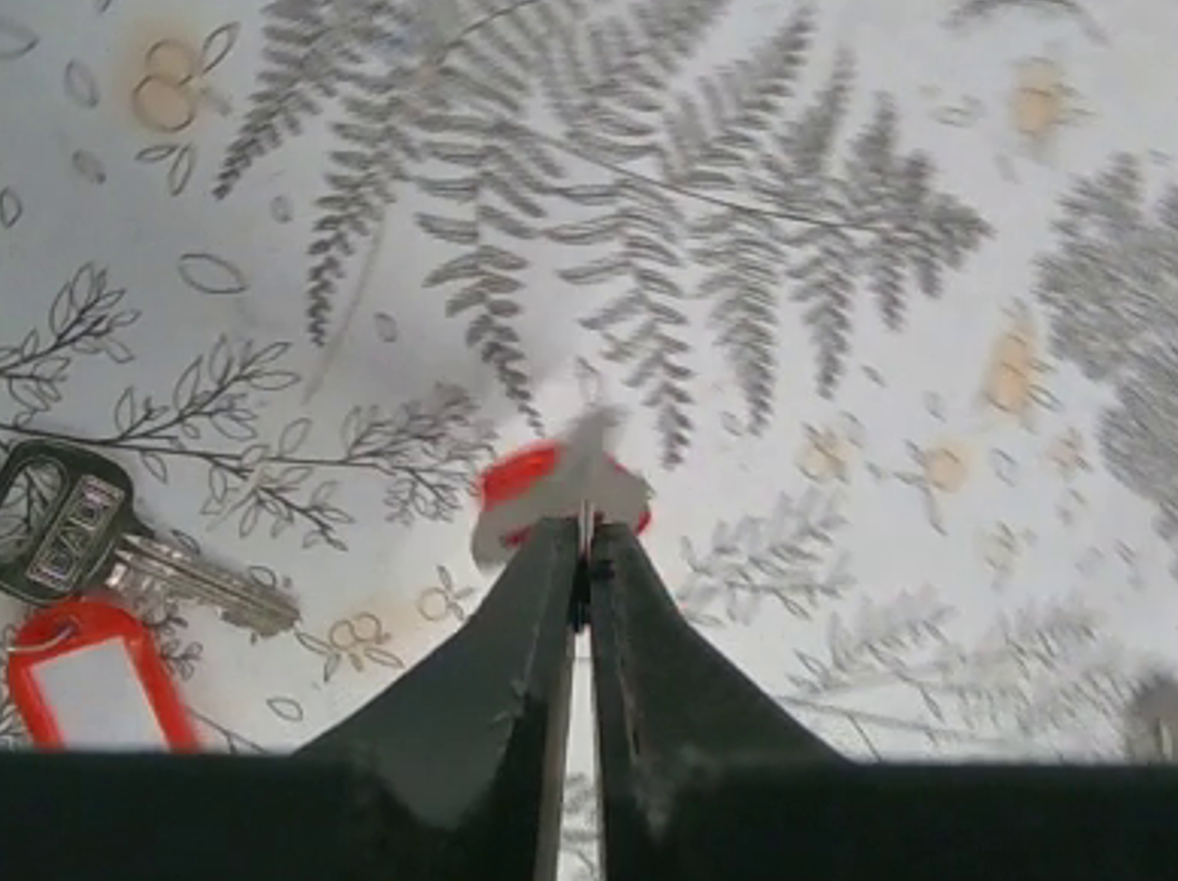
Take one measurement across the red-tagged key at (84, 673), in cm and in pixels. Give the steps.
Real span ~ 2.3 cm
Endpoints: (7, 672), (167, 675)
Apparent span = sqrt((167 - 7)**2 + (675 - 672)**2) = 160 px
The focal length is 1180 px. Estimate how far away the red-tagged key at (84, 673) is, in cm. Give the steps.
Depth = focal length * real span / apparent span = 1180 * 2.3 / 160 = 17.0 cm
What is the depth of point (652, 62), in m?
0.214
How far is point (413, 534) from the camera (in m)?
0.206
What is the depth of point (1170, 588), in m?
0.293
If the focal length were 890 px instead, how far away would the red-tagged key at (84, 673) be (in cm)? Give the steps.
Depth = focal length * real span / apparent span = 890 * 2.3 / 160 = 12.8 cm
